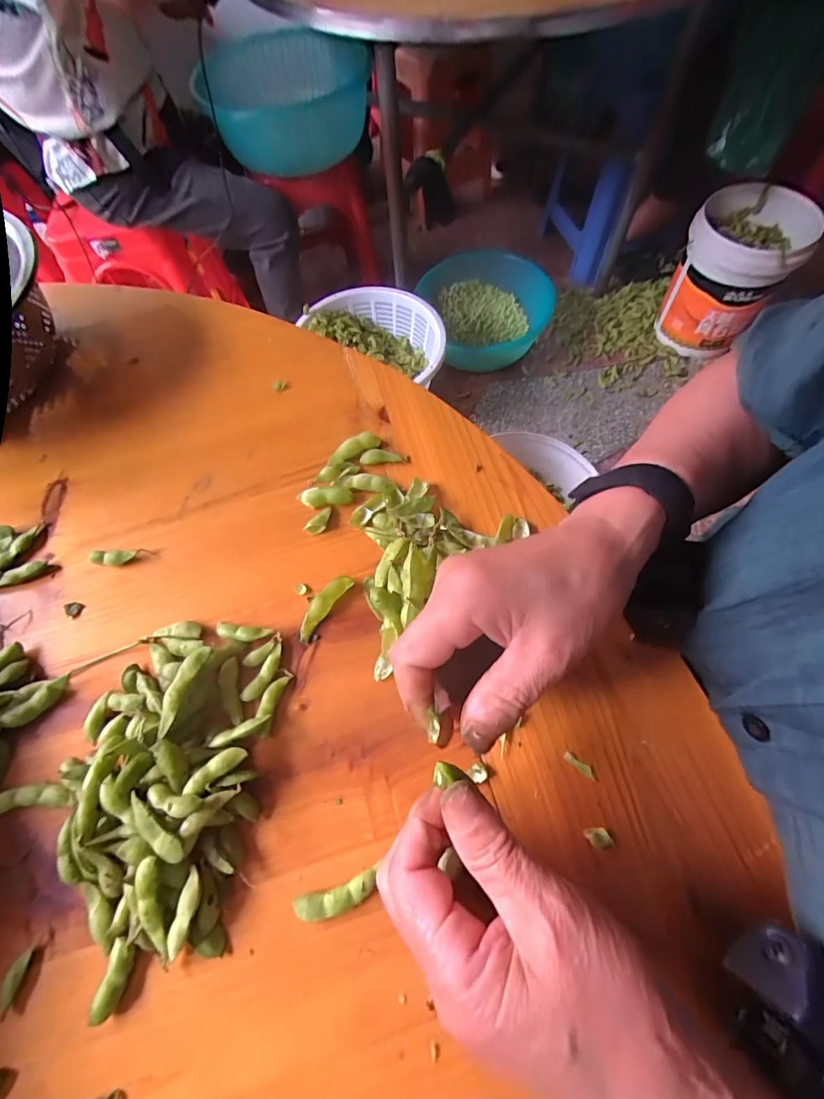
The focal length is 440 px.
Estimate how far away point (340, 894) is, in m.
0.22
